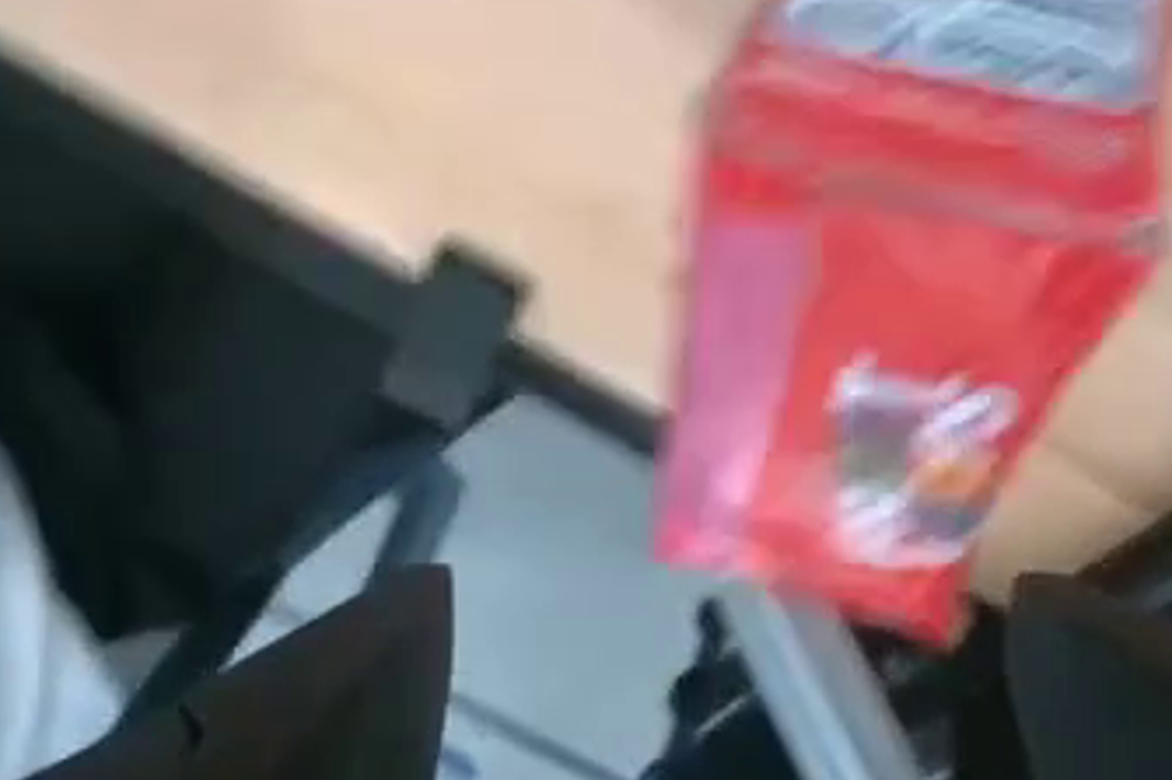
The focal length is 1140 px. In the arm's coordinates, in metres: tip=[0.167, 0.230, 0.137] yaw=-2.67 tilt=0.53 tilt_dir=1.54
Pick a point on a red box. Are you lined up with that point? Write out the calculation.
Red box: at (935, 236)
Spot straight below the gripper: (803, 430)
Gap right in the picture ≈ 0.009 m
Gap up in the picture ≈ 0.027 m
Picture right, in the arm's axes = (cos(yaw), sin(yaw)) = (cos(-2.67), sin(-2.67)) = (-0.891, -0.454)
Picture up, in the arm's axes = (-sin(yaw), cos(yaw)) = (0.454, -0.891)
Move = gap right · picture right + gap up · picture up = 0.009 · (-0.891, -0.454) + 0.027 · (0.454, -0.891) = (0.004, -0.028) m
Target = tip + move = (0.167, 0.230) + (0.004, -0.028) = (0.171, 0.202) m
Distance to move = √(0.004² + (-0.028)²) = 0.028 m
Lined up (within 0.02 m)? 0.028 ≥ 0.02, so no
